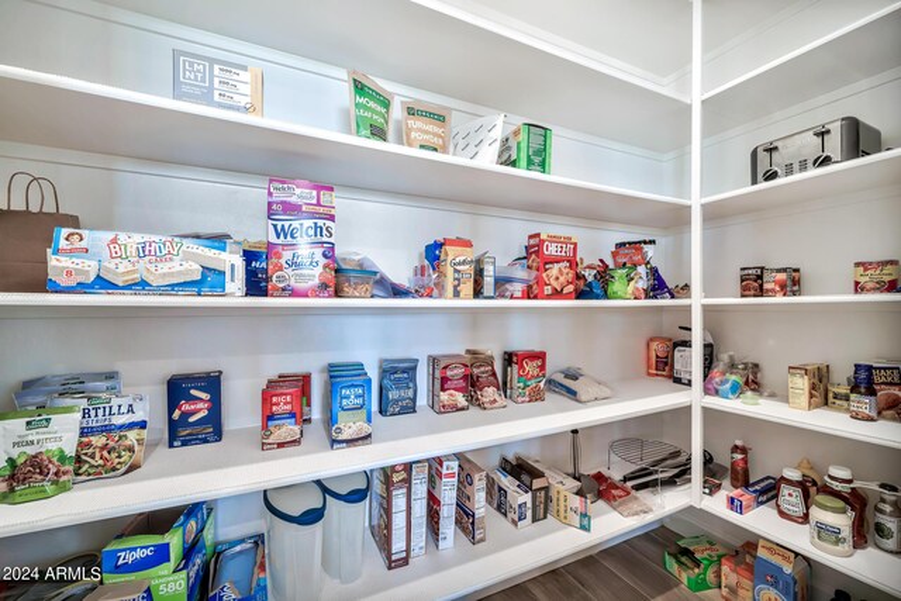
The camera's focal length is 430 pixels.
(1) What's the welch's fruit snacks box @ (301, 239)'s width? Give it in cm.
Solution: Roughly 14 centimetres.
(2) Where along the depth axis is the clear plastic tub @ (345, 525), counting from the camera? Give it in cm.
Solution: Roughly 103 centimetres.
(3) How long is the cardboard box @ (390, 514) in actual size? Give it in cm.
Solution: Roughly 25 centimetres.
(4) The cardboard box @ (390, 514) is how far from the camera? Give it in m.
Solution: Roughly 1.05 metres.
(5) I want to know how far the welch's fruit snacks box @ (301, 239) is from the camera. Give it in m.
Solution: Roughly 0.90 metres.
